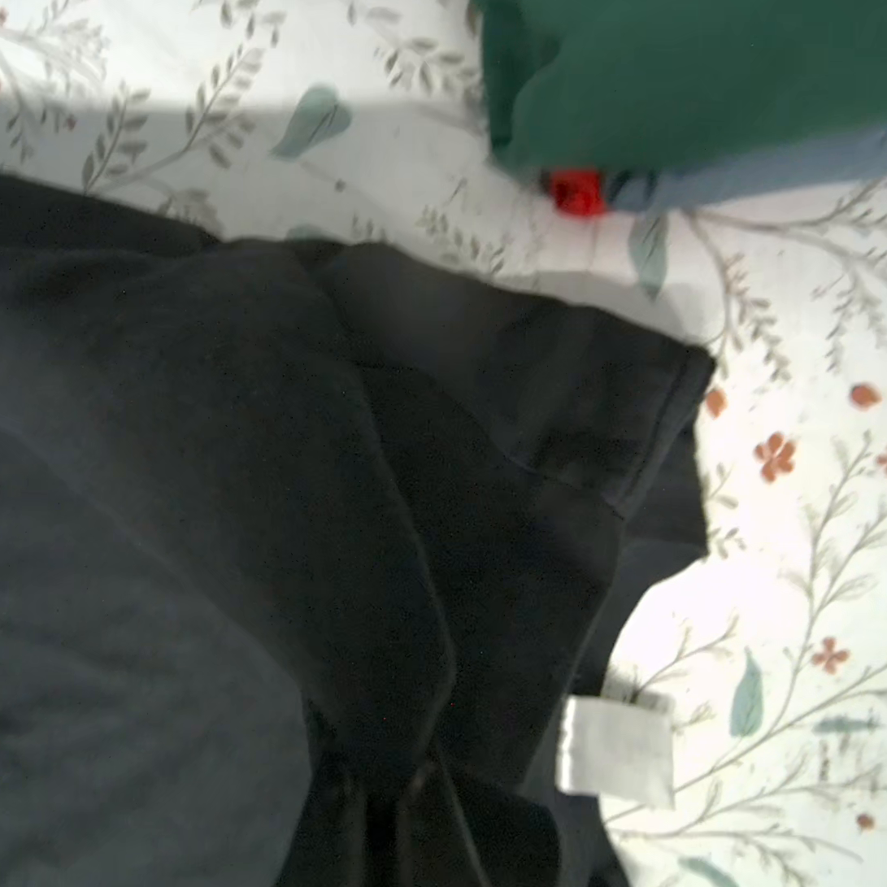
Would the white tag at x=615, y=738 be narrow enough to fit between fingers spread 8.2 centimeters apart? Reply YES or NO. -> YES
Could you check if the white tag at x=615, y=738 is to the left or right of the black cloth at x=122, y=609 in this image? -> right
